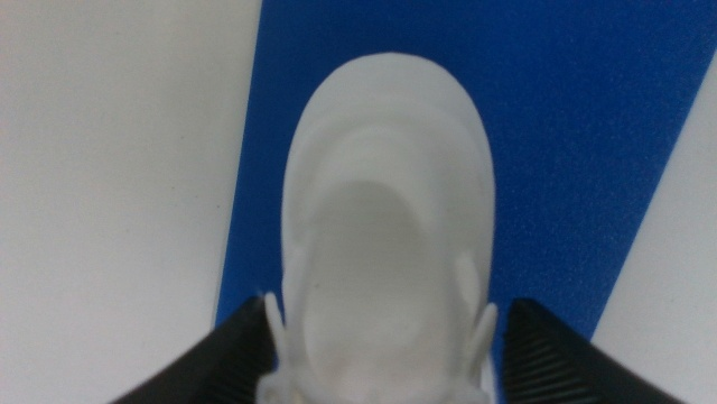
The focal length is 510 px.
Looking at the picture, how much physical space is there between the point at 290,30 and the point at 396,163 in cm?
4.8

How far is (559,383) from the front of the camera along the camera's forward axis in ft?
0.297

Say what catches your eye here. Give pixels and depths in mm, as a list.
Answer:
- shoe (385, 225): 138 mm

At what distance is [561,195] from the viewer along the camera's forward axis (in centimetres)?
14.5

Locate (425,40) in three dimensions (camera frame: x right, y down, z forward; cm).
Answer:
(1.9, -4.5, 14.2)

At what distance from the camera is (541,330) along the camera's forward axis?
100 mm

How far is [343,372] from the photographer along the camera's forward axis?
5.42 inches

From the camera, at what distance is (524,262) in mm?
152

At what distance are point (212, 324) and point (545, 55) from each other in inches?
5.31

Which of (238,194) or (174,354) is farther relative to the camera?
(174,354)

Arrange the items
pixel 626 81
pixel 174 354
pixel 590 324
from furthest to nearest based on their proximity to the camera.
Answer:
pixel 174 354 > pixel 590 324 > pixel 626 81

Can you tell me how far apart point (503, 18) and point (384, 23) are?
3.1 centimetres

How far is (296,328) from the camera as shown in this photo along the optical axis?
13.8cm

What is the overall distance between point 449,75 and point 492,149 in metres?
0.026

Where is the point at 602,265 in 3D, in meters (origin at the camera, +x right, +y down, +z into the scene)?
(0.071, 0.019, 0.149)

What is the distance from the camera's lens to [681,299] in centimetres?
14.8

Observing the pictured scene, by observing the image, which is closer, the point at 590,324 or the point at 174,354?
the point at 590,324

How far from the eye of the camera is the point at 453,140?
149 millimetres
